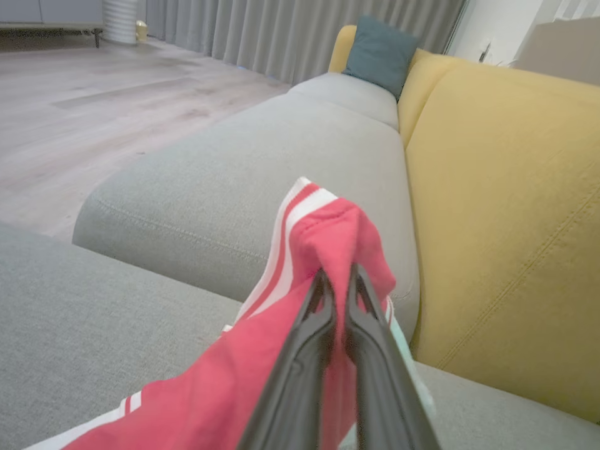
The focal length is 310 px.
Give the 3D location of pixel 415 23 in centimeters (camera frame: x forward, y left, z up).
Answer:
(290.5, -108.6, 190.1)

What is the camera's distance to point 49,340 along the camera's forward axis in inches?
9.62

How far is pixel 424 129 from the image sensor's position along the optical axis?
3.384 feet

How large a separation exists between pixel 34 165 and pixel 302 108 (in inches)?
35.86

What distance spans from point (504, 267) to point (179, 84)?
2.486 m

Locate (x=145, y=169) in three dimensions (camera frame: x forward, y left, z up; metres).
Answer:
(0.548, 0.254, 0.091)

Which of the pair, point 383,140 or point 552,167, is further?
point 383,140

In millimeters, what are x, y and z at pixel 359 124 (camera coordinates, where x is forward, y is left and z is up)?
(1138, -220, 367)

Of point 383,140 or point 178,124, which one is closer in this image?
point 383,140

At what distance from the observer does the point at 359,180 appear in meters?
0.696

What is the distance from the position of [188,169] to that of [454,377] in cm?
51.1

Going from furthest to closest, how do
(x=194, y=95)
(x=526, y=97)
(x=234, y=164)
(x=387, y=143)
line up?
(x=194, y=95) > (x=387, y=143) > (x=234, y=164) > (x=526, y=97)

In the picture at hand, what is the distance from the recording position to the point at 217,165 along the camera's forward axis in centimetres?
58.7

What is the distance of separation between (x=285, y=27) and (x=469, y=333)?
353.8 cm

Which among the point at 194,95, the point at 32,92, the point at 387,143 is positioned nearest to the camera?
the point at 387,143

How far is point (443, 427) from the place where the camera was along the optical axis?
24.5 cm

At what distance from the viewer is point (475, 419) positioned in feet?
0.856

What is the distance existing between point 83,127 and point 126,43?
1996mm

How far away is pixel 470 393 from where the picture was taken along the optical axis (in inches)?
11.52

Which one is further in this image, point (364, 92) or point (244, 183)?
point (364, 92)

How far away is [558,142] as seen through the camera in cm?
32.6

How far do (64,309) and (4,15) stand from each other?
256.5 centimetres

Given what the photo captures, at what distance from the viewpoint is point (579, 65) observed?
0.804 meters
